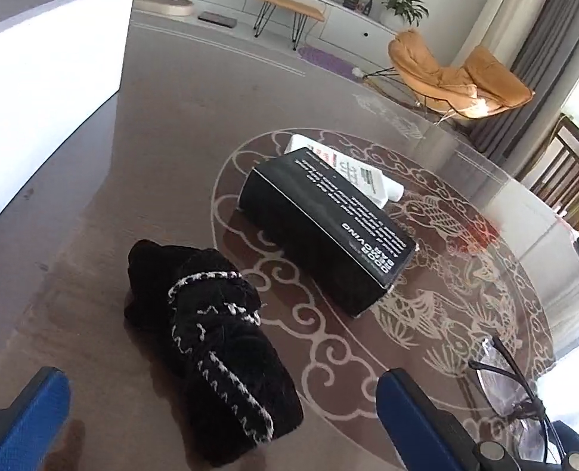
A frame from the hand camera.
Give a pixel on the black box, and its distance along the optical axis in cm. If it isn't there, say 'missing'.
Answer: x=325, y=234, 19.8 cm
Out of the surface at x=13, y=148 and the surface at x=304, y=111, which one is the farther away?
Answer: the surface at x=304, y=111
